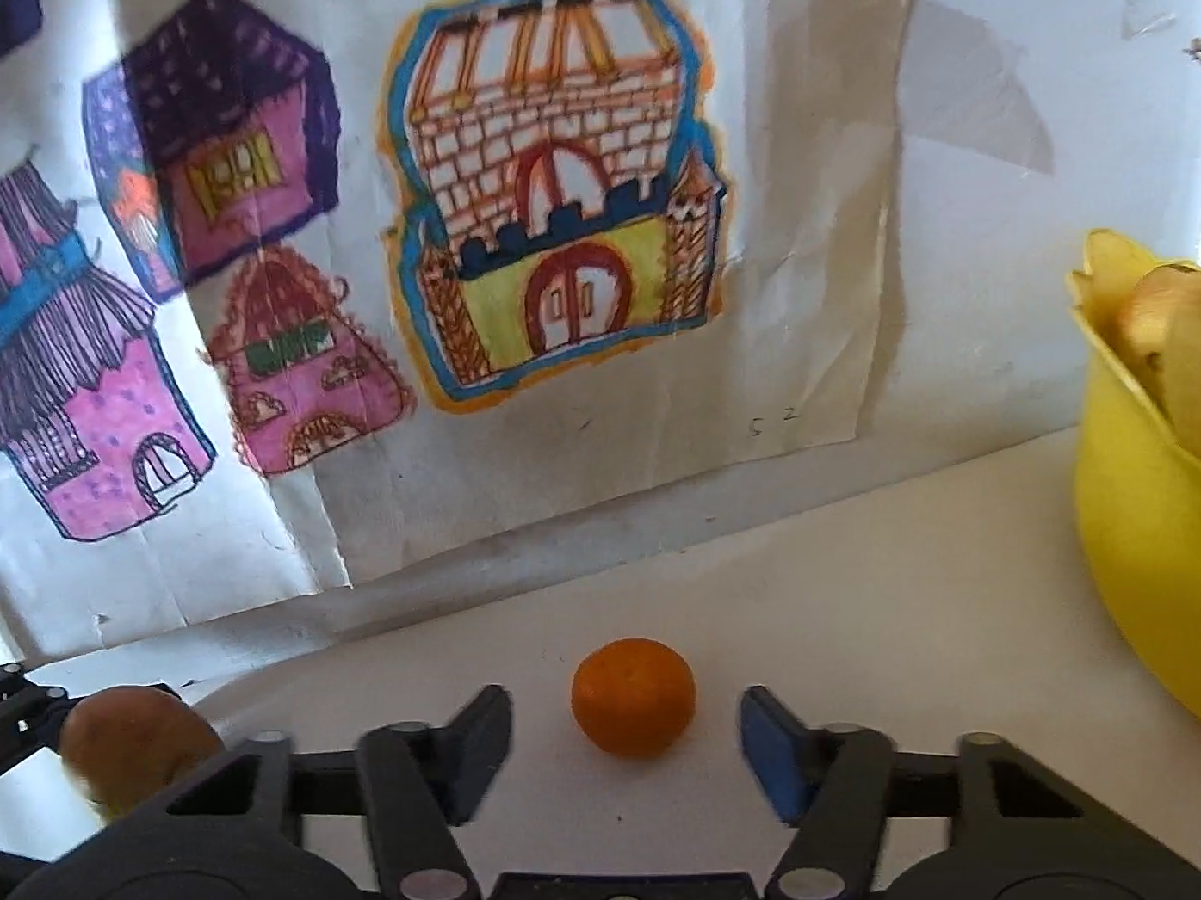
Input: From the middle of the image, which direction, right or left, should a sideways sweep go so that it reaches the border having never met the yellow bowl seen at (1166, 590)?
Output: left
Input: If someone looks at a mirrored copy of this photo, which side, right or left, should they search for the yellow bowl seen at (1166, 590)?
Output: left
